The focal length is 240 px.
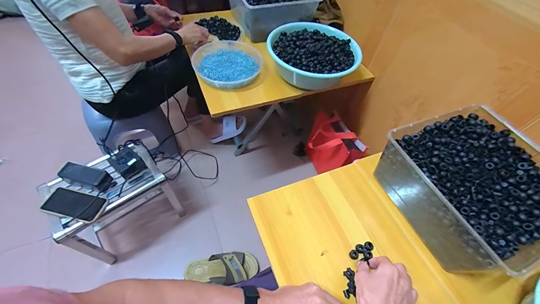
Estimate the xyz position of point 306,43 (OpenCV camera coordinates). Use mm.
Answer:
(107, -315, 692)

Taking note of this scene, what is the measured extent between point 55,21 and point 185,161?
631 millimetres

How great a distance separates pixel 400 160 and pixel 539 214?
0.257 metres

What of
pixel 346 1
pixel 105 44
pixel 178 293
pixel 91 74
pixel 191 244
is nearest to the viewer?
pixel 178 293

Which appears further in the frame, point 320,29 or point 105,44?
point 320,29

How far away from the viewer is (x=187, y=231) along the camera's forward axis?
0.921 meters

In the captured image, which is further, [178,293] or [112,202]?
[112,202]

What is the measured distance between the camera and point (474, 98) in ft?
1.792

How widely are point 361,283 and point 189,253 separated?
706mm

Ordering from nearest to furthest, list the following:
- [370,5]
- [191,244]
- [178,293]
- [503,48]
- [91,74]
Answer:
[178,293] < [503,48] < [91,74] < [370,5] < [191,244]

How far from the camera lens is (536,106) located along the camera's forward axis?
45.3cm

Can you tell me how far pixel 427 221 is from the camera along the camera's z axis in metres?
0.478

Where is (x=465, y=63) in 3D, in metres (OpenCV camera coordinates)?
(0.452, -0.204, 0.547)

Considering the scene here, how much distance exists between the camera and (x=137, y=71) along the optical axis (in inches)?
29.06

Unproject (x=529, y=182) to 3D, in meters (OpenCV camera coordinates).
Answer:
(0.510, 0.059, 0.466)

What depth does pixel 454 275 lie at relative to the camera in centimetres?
47.6

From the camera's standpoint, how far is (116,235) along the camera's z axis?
2.797ft

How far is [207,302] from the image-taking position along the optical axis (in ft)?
1.154

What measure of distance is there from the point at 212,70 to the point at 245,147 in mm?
463

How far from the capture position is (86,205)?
0.636 m

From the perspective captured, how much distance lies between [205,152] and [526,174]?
1.047m

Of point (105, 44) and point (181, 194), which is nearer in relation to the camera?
point (105, 44)

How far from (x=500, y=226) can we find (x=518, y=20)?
1.273ft
